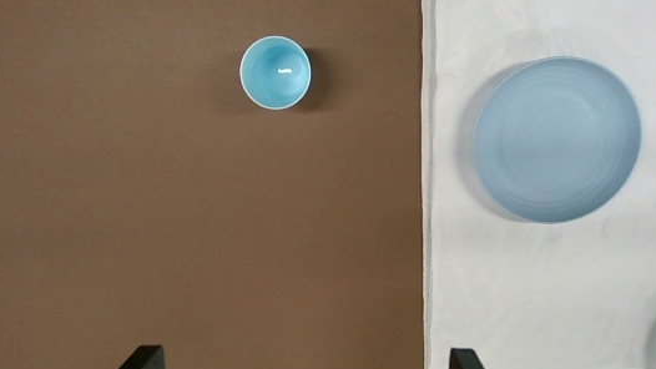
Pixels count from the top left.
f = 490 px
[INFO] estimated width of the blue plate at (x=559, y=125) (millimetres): 200
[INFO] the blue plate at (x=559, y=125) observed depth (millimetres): 583
